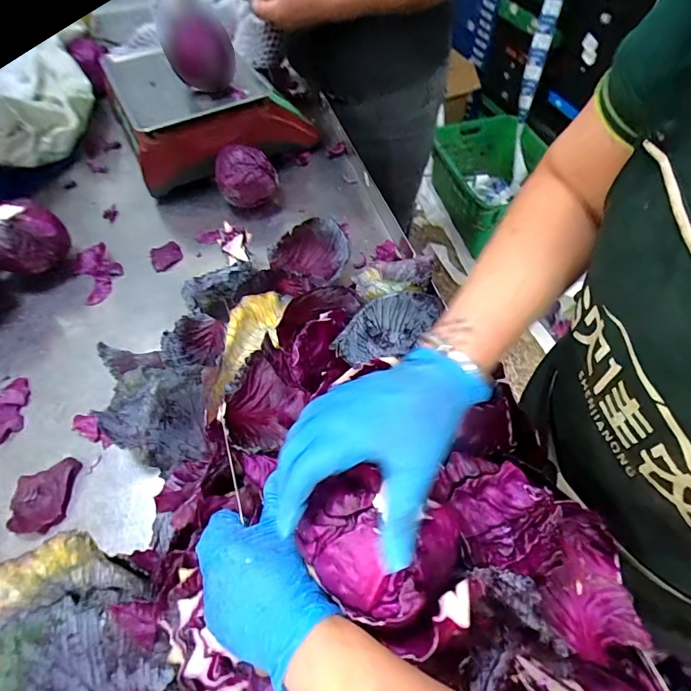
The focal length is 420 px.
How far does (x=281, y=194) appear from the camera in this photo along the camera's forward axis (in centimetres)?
73.7

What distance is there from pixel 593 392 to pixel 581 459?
0.271ft

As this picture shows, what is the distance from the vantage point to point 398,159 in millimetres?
966

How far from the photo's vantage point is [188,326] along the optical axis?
0.542 m

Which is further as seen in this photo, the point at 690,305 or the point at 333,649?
the point at 333,649

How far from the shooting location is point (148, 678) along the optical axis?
0.342m

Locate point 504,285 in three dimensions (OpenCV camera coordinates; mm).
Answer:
(119, -45, 316)

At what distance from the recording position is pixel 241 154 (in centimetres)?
64.4

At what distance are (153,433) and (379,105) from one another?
82.4cm

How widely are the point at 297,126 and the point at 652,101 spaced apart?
640mm

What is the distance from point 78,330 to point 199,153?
0.364 metres

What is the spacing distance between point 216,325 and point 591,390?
17.45 inches

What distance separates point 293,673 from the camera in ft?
0.859

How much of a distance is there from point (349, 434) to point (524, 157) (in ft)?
6.524

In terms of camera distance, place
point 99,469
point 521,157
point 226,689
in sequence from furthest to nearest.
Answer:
1. point 521,157
2. point 99,469
3. point 226,689

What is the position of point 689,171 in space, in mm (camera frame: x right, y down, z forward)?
(176, -89, 216)

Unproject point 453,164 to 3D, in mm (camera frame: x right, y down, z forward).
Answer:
(497, -829, 1929)

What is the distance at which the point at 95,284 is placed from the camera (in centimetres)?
63.5

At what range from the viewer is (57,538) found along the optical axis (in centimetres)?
34.0

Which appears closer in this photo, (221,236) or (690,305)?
(690,305)

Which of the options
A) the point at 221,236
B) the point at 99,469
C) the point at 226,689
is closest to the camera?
the point at 226,689

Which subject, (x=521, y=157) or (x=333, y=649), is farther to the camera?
(x=521, y=157)

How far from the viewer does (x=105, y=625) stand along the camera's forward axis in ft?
1.191
